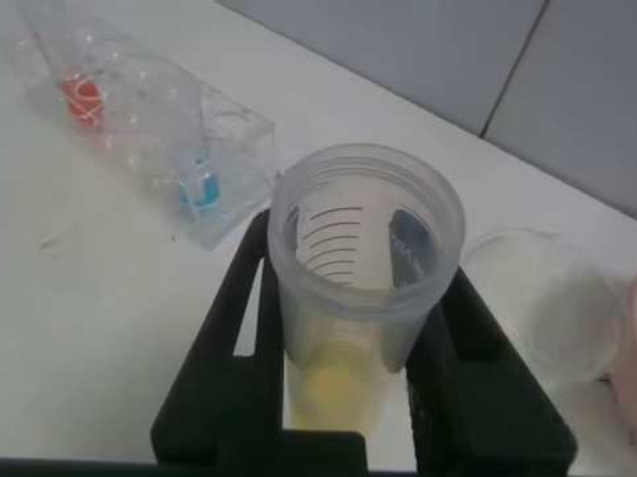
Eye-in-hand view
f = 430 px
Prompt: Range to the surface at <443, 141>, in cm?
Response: 41.6 centimeters.

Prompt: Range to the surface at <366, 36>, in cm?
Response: 42.9 centimeters.

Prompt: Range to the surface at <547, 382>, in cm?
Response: 28.8 centimeters.

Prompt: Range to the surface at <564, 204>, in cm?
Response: 37.9 centimeters.

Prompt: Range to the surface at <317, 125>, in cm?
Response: 42.0 centimeters.

